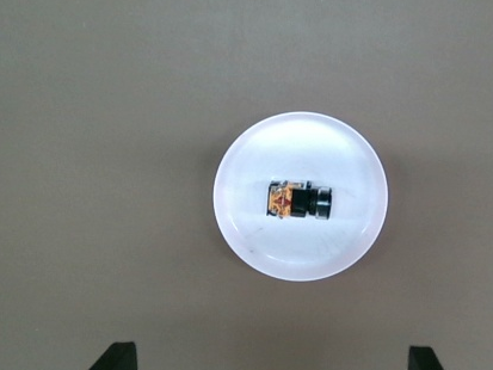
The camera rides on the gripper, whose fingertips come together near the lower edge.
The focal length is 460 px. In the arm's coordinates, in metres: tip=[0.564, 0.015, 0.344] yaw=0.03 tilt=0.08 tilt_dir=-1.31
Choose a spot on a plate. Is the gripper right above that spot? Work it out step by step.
Plate: at (295, 146)
Where the gripper would land: (287, 184)
Gap right in the image ~ 0.009 m
Gap up in the image ~ 0.039 m
Image right, in the arm's axes = (cos(yaw), sin(yaw)) = (cos(0.03), sin(0.03)) = (1.000, 0.030)
Image up, in the arm's axes = (-sin(yaw), cos(yaw)) = (-0.030, 1.000)
Move = gap right * image right + gap up * image up = 0.009 * (1.000, 0.030) + 0.039 * (-0.030, 1.000) = (0.008, 0.039) m
Goal = tip + move = (0.564, 0.015) + (0.008, 0.039) = (0.572, 0.054) m
Distance to move = sqrt(0.008**2 + 0.039**2) = 0.040 m
Lined up (within 0.02 m)? 0.040 >= 0.02, so no
